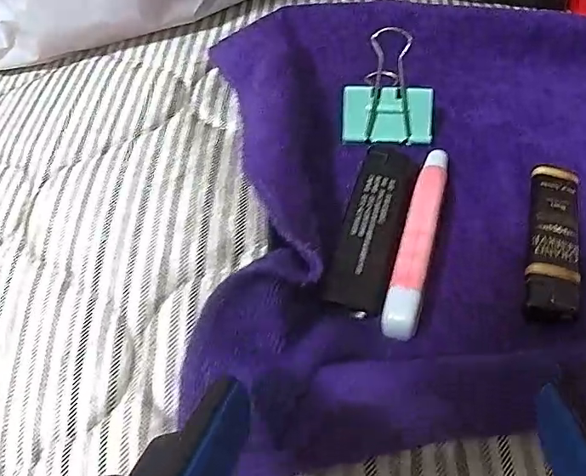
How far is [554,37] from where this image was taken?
26.0 cm

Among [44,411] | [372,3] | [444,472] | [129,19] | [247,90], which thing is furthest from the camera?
[129,19]

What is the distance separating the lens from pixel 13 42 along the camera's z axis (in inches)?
11.25

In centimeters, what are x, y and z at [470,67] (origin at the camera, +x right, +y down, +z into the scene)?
(9.6, -9.6, 26.7)

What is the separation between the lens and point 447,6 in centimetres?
26.0

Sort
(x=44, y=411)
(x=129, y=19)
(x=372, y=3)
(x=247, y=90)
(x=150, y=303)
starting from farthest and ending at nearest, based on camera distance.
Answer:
(x=129, y=19) → (x=372, y=3) → (x=247, y=90) → (x=150, y=303) → (x=44, y=411)

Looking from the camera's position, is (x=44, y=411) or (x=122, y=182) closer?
(x=44, y=411)

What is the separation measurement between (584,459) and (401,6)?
0.815ft

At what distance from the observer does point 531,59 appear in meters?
0.27

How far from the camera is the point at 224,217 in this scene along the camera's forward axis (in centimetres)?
22.9

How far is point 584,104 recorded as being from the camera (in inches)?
10.07

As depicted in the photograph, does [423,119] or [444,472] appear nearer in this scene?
[444,472]

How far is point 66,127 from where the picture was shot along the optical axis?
0.28 m

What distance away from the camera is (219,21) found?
32.6 cm

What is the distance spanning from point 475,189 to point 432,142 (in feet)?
0.11

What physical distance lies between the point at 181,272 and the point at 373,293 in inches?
3.22

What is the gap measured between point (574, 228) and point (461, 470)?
11.0cm

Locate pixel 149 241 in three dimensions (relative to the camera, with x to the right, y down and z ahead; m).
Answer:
(-0.064, 0.001, 0.224)

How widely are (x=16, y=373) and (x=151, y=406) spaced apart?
0.212ft

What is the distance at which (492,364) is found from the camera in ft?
0.46

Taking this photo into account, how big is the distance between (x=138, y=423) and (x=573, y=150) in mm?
236

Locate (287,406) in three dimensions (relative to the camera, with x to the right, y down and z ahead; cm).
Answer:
(-0.3, 4.6, 13.8)

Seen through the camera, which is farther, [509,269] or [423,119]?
[423,119]
